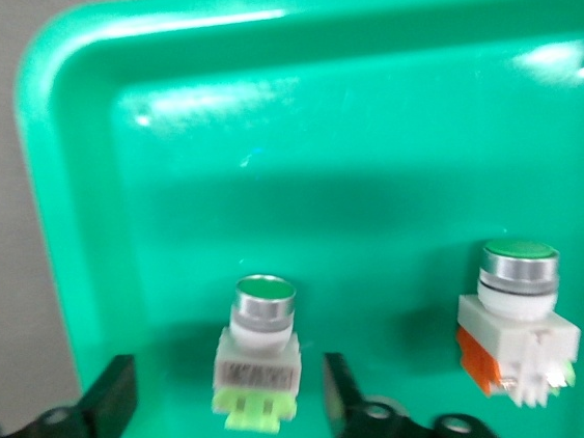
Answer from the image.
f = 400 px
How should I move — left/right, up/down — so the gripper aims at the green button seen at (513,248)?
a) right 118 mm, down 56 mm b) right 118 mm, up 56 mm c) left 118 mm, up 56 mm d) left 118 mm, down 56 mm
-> b
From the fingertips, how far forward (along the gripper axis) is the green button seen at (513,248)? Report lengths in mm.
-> 7 mm
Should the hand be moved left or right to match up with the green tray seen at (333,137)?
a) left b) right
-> b
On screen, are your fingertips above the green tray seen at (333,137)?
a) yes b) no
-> b
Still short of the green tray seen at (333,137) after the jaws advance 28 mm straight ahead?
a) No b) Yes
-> a
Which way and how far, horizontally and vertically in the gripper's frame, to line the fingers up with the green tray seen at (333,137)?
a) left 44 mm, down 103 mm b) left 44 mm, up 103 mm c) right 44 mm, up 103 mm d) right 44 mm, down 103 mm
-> c
